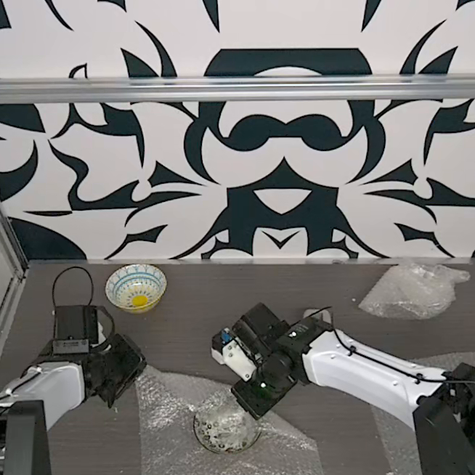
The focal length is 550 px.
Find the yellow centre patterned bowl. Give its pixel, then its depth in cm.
(137, 287), 116.0 cm
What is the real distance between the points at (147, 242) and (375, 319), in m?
0.53
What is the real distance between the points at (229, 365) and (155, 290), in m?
0.34
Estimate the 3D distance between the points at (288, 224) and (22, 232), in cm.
58.2
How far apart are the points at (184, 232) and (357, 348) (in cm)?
65.7
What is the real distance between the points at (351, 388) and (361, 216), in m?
0.62
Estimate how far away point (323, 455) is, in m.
0.93
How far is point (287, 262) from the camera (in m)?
1.26
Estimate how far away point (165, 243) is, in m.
1.24
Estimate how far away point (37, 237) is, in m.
1.22
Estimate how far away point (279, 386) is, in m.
0.81
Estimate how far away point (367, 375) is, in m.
0.64
